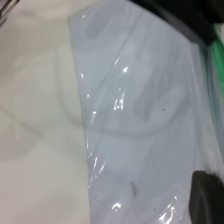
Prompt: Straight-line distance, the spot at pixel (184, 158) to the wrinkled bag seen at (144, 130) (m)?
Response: 0.047 m

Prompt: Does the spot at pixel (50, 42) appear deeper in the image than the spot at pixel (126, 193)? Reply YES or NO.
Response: YES

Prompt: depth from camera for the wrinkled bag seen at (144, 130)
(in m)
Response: 0.285 m

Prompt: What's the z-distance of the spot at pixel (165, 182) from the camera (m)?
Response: 0.262 m

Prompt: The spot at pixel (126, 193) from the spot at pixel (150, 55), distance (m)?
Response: 0.145 m

